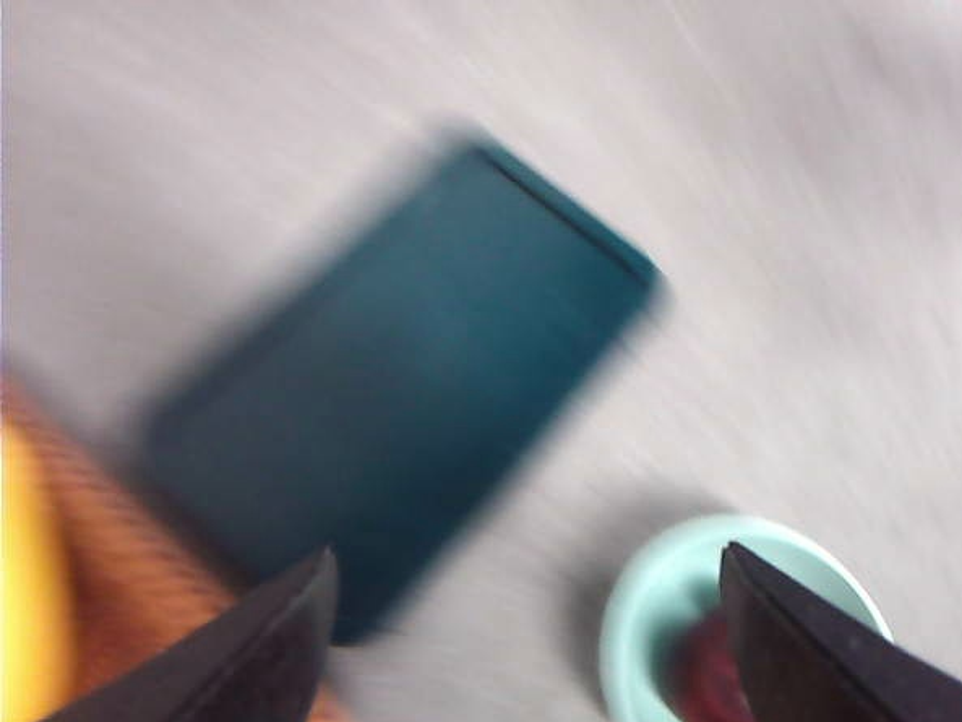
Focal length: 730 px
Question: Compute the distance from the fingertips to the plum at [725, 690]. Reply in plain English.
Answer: The gap between the jaw tips and the plum at [725, 690] is about 20.5cm.

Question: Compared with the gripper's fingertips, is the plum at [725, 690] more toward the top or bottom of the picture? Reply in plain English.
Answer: The plum at [725, 690] is nearer the bottom of the picture than the gripper's fingertips.

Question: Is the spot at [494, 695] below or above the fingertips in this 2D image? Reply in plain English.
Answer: In the 2D image, the spot at [494, 695] is below the fingertips.

